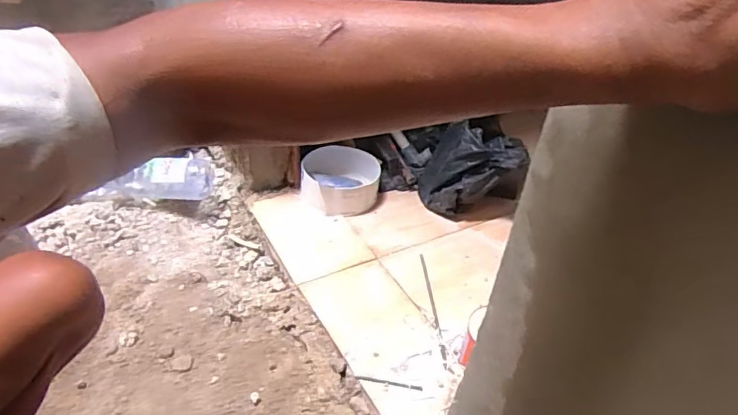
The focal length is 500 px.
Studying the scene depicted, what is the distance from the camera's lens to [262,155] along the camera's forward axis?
1159 mm

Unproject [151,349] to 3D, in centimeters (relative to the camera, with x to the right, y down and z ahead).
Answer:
(-36.6, 23.9, 84.7)

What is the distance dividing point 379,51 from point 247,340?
0.739 m

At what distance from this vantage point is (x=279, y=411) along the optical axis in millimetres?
775

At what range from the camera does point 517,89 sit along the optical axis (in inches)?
9.21

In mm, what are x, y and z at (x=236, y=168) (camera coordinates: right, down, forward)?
(-322, -96, 1223)

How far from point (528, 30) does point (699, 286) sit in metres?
0.157

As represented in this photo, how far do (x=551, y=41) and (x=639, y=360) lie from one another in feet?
0.653

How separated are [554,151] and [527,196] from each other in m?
0.045

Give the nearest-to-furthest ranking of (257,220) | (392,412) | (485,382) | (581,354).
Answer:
1. (581,354)
2. (485,382)
3. (392,412)
4. (257,220)

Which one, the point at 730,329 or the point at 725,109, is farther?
the point at 730,329

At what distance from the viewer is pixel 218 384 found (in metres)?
0.799

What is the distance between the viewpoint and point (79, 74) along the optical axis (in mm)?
232

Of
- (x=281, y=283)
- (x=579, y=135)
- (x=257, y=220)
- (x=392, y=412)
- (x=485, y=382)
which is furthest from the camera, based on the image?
(x=257, y=220)

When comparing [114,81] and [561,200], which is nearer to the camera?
[114,81]

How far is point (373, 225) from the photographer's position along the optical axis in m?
1.111

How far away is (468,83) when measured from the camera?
0.236 meters

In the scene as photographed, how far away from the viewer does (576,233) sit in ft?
1.047

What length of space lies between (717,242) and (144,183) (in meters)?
1.088

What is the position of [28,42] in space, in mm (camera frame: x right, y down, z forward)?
(-158, -76, 233)

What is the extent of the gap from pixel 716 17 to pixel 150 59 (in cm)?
24.4

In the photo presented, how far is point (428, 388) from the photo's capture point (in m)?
0.783

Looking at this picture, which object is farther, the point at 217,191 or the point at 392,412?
the point at 217,191
